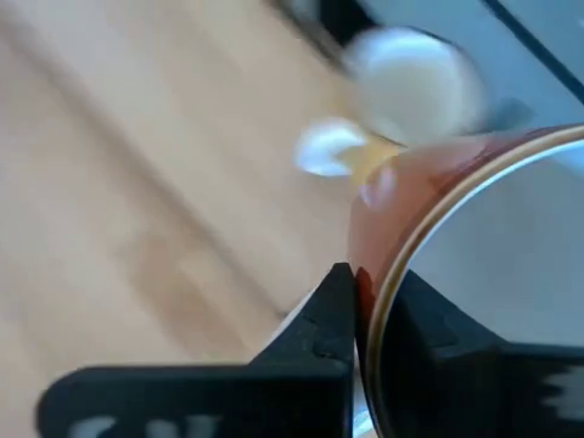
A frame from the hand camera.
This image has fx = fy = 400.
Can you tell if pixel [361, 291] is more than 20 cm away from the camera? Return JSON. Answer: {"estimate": false}
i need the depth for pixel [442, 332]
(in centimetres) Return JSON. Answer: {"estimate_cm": 6.5}
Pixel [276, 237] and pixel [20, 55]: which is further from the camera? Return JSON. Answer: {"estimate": "pixel [20, 55]"}
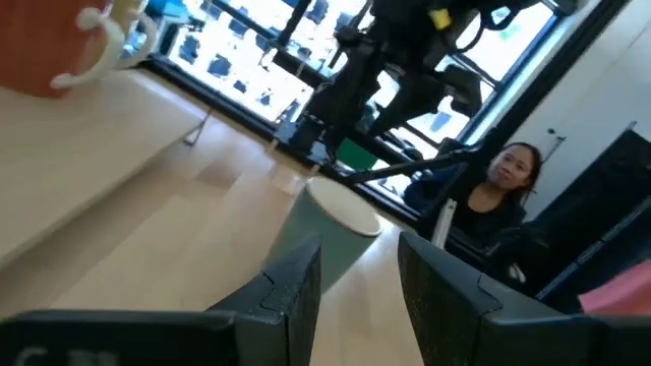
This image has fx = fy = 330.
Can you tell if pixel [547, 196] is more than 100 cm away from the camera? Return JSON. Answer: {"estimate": true}
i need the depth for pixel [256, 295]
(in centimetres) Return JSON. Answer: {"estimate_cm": 6.3}
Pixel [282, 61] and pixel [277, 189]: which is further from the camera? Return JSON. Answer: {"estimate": "pixel [282, 61]"}
